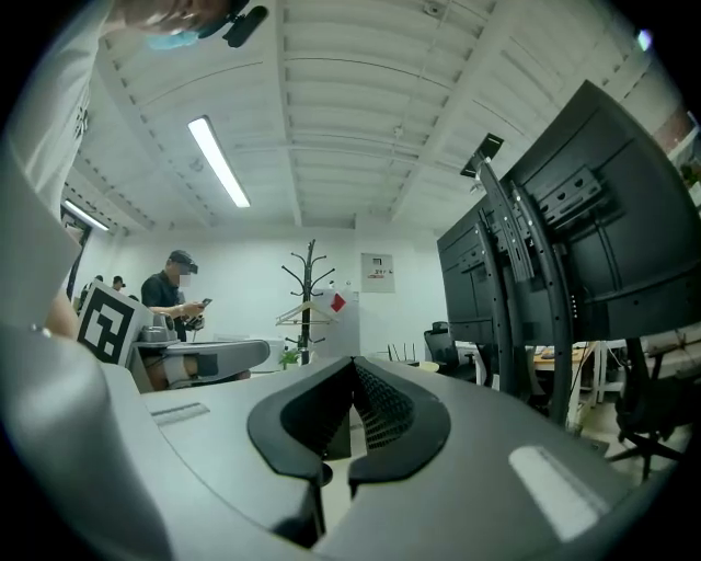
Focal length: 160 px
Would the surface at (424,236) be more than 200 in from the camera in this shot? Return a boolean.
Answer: False
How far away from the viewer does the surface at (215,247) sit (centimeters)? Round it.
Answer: 226 cm
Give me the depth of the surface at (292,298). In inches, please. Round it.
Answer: 86 in
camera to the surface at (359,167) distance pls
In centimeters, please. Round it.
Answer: 178 cm
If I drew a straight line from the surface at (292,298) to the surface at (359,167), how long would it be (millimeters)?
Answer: 1912 mm
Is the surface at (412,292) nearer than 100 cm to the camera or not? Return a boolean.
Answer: False
